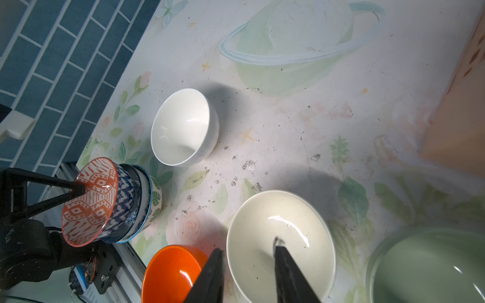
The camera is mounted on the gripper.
**Question:** Where does the pale green bowl at x=425, y=267 lie vertically with respect to the gripper's line of approach, according to the wrist camera?
**Answer:** Down by 0.087 m.

**Question:** Does aligning the hand with the green leaf bowl at x=156, y=193 involve moving right?
**Answer:** No.

**Question:** How far ahead, along the approach direction, is the green leaf bowl at x=156, y=193 from the gripper fingers?
**Answer:** 0.172 m.

**Question:** Do we move right or left to line up with the pale green bowl at x=425, y=267?
**Answer:** Right.

**Question:** How far does the arm still need to advance before the fingertips are even with the pale green bowl at x=425, y=267?
**Answer:** 0.049 m.

